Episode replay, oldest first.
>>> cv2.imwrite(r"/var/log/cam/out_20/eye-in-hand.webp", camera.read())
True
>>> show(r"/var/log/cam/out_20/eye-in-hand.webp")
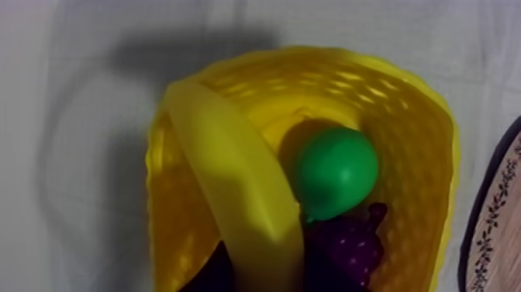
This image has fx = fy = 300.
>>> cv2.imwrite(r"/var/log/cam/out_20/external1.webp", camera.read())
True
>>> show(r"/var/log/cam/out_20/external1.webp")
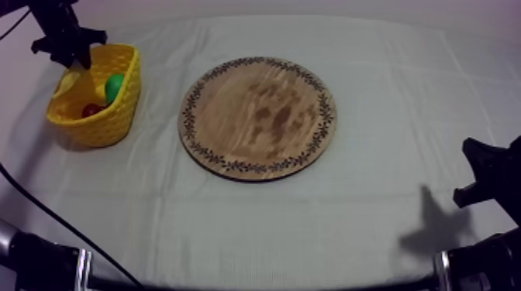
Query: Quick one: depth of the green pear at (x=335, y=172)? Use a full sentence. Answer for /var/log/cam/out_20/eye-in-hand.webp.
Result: The distance between the camera and the green pear at (x=335, y=172) comes out to 207mm.
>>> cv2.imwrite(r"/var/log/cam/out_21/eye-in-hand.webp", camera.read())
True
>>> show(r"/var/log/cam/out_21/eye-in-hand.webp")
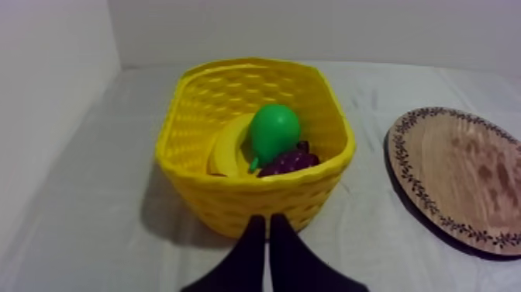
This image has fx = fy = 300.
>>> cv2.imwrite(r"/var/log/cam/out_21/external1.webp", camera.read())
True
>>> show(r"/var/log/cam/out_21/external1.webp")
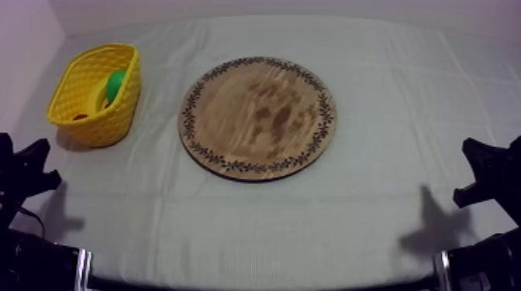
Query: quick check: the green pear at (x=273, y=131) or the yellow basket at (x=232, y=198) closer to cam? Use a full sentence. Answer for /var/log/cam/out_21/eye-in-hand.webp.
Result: When the green pear at (x=273, y=131) and the yellow basket at (x=232, y=198) are compared by distance to the camera, the closer is the yellow basket.
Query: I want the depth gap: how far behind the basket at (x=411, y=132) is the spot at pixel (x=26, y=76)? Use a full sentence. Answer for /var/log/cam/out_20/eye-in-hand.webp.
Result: The front-to-back separation from the basket at (x=411, y=132) back to the spot at pixel (x=26, y=76) is 90mm.
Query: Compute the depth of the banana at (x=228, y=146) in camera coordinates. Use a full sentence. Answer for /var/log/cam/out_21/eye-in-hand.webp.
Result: The range from the camera to the banana at (x=228, y=146) is 387mm.
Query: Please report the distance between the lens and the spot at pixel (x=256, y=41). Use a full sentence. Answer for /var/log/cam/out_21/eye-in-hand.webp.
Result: In camera coordinates, the spot at pixel (x=256, y=41) has a depth of 611mm.
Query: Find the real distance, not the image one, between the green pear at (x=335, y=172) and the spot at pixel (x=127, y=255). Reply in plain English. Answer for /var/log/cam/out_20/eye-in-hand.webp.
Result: Straight-line distance, the green pear at (x=335, y=172) to the spot at pixel (x=127, y=255): 248mm.
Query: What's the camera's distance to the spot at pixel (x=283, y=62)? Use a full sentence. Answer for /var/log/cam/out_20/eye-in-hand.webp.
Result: The camera is separated from the spot at pixel (x=283, y=62) by 167mm.
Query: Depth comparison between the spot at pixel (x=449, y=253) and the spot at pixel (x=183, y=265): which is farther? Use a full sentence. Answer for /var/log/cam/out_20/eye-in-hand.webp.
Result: Between the spot at pixel (x=183, y=265) and the spot at pixel (x=449, y=253), the one that lies farther from the camera is the spot at pixel (x=449, y=253).
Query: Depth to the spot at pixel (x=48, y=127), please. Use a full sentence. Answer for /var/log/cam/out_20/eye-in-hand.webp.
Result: The depth of the spot at pixel (x=48, y=127) is 291mm.
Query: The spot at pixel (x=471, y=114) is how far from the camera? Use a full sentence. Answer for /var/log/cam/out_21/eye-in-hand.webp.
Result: In camera coordinates, the spot at pixel (x=471, y=114) has a depth of 456mm.
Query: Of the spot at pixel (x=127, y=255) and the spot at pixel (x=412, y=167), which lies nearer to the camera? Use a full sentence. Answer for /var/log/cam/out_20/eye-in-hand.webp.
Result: In the depth comparison of the spot at pixel (x=127, y=255) and the spot at pixel (x=412, y=167), the closer one is the spot at pixel (x=412, y=167).
